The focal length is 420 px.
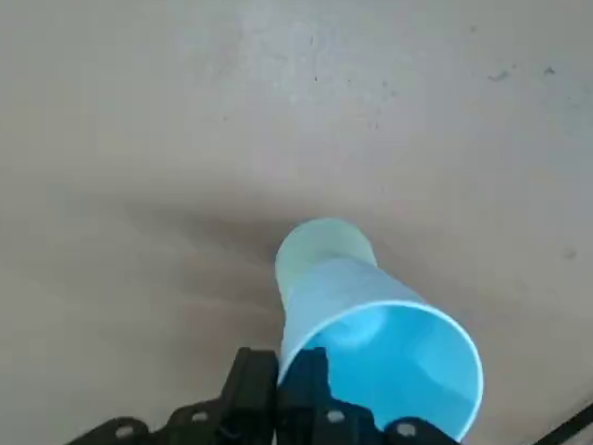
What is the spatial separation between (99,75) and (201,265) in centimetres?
14.4

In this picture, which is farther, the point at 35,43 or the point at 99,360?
the point at 99,360

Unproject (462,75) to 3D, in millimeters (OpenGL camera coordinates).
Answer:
(113, 100, -284)

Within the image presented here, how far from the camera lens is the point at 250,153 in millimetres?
292

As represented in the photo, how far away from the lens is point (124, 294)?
0.31 metres

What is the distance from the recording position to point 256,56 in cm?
28.0

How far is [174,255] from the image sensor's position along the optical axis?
305 millimetres

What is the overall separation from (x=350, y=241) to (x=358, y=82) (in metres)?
0.11

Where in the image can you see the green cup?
[321, 251]

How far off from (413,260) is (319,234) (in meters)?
0.08

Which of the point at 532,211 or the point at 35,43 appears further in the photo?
the point at 532,211

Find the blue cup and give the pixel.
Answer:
(396, 353)

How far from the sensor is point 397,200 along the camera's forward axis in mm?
300

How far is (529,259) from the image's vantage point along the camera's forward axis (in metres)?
0.31

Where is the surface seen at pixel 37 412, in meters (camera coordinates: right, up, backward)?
(-0.206, -0.151, -0.329)

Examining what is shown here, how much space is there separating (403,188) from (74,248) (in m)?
0.24

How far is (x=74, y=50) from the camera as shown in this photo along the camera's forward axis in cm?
27.7

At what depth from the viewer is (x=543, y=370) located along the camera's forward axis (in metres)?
0.33
